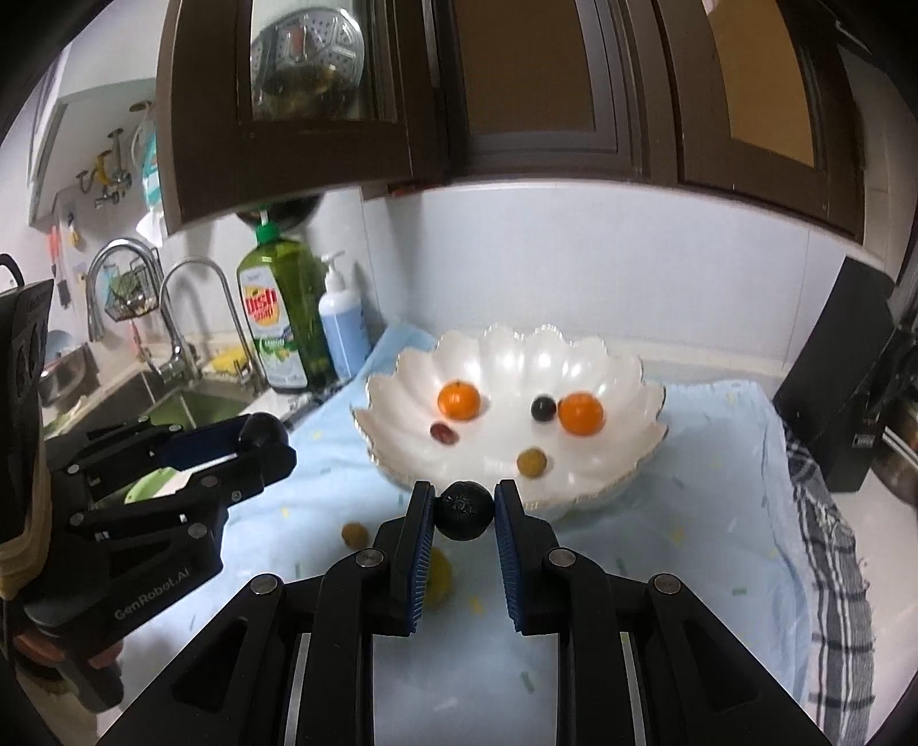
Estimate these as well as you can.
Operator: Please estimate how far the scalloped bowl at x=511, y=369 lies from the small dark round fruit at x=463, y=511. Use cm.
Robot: approx. 32.6 centimeters
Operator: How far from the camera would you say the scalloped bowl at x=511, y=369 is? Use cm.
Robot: approx. 42.8 centimeters
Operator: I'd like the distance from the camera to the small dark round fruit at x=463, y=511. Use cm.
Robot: approx. 11.5 centimeters
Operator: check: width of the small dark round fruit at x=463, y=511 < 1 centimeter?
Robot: no
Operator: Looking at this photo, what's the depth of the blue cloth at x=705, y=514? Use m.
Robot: approx. 0.239 meters
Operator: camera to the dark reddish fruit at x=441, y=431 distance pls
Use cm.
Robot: approx. 35.1 centimeters
